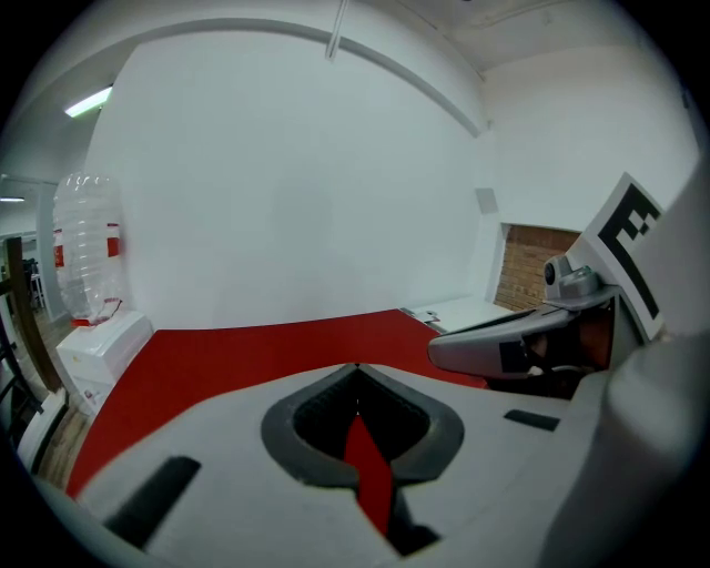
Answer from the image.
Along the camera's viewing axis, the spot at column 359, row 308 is 820 millimetres out.
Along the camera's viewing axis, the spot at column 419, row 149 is 735 millimetres out.
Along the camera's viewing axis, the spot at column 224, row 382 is 331 millimetres out.
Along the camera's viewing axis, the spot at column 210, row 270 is 469 millimetres out.
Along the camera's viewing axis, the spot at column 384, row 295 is 872 millimetres out.
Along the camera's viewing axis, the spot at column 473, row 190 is 1060 millimetres out.
